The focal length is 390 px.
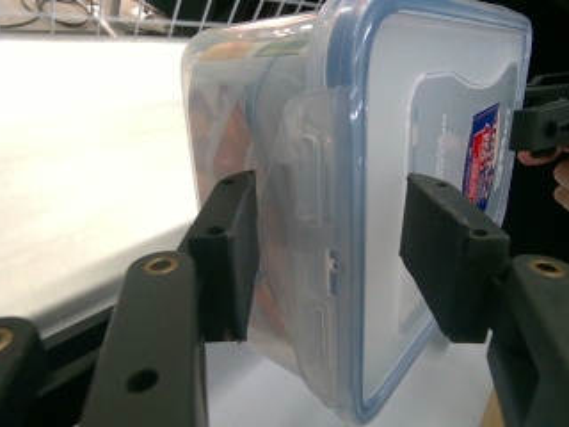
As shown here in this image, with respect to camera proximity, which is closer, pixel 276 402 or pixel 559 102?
pixel 559 102

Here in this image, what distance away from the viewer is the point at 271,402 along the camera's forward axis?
0.346 metres

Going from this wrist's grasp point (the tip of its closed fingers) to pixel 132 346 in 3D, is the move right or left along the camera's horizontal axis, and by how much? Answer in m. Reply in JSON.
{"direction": "left", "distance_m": 0.039}

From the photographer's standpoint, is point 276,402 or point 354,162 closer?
point 354,162

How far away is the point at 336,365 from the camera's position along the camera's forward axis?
132mm

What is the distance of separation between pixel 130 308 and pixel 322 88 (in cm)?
6.8

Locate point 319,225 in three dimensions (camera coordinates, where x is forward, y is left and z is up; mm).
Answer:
(112, -10, -3)

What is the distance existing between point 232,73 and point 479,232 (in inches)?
3.86

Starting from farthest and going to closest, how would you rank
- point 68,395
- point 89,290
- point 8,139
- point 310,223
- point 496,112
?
point 8,139 > point 89,290 > point 496,112 > point 310,223 > point 68,395

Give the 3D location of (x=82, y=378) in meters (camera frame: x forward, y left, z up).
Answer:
(0.065, 0.033, -0.027)

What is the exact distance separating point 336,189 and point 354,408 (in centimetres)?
8.4

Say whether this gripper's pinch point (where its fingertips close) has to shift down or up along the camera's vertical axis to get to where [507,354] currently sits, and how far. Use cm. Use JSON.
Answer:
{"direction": "down", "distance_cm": 2.5}

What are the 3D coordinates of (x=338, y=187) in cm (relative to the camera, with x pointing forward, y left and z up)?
(10.3, -1.5, 0.7)

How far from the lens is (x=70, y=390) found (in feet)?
0.210

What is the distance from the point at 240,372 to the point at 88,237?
186mm

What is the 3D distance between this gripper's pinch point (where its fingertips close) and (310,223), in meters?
0.009

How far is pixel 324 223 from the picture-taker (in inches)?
4.34

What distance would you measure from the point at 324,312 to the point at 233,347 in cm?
26.5

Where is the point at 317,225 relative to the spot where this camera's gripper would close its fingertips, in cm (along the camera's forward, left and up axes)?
(0.2, 0.6, -0.1)

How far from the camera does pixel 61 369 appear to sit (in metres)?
0.067

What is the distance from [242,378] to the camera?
0.350m

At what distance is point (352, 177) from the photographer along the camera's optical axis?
0.100 meters

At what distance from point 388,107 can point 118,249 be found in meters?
0.316

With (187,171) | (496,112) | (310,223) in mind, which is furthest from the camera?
(187,171)

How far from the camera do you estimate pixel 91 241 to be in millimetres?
358

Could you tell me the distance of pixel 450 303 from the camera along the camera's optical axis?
0.085m

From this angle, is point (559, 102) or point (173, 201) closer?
point (559, 102)
